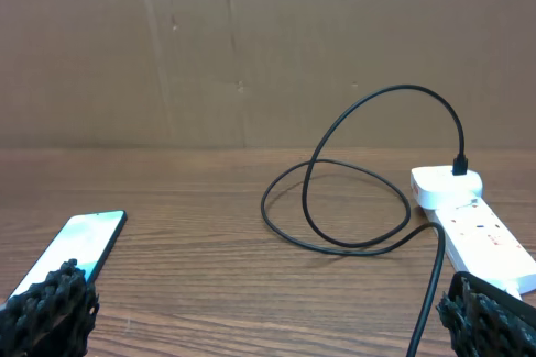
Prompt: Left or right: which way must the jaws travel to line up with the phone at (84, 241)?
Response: Left

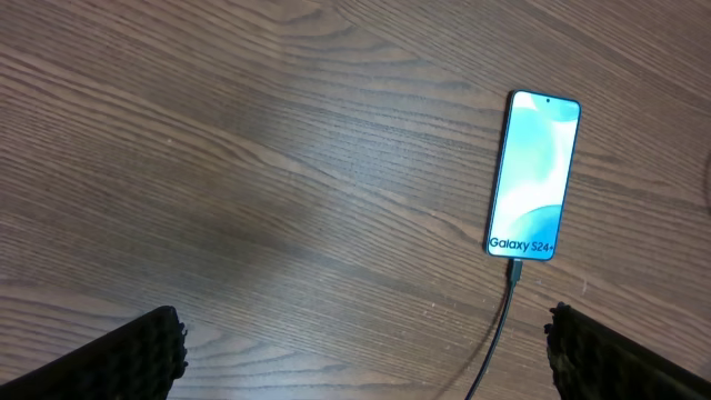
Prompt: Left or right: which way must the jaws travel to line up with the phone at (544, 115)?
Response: Right

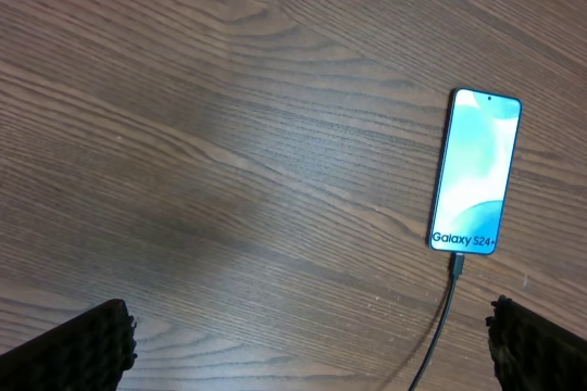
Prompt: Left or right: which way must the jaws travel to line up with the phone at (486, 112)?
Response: Right

